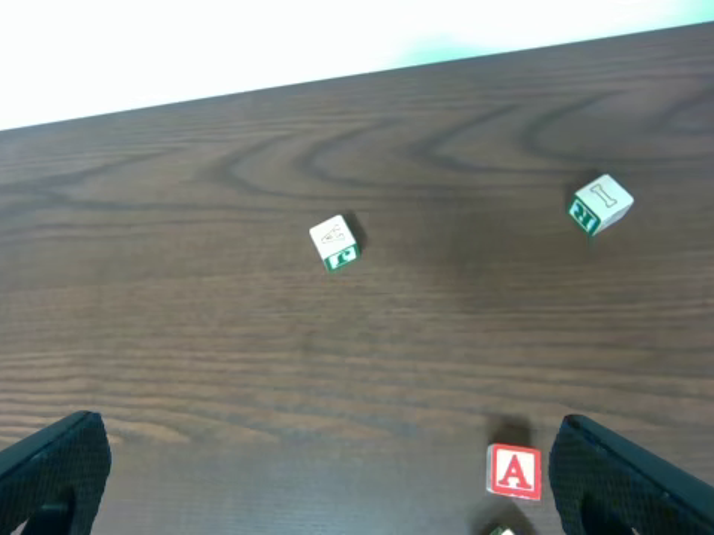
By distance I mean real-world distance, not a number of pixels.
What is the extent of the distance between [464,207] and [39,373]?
0.406m

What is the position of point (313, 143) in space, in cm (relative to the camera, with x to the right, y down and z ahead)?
(-4.3, -12.1, 47.0)

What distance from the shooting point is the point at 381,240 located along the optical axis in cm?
42.1

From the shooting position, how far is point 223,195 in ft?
1.512

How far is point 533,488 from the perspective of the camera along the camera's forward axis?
12.16 inches

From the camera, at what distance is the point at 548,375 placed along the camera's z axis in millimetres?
362

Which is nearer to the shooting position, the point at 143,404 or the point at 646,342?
the point at 646,342

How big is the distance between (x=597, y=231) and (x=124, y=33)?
47.5cm

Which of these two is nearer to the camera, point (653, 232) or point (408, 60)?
point (653, 232)

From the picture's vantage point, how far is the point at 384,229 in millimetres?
424

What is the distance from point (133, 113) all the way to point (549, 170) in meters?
0.432

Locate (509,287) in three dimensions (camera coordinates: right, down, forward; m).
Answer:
(0.120, 0.016, 0.390)

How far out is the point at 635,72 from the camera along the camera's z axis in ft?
1.477

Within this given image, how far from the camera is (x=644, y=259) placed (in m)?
0.386

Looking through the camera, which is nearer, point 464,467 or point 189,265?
point 464,467

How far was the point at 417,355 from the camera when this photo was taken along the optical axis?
0.379 meters

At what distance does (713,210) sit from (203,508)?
456 millimetres

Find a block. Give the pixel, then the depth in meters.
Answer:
[516,471], 0.313 meters
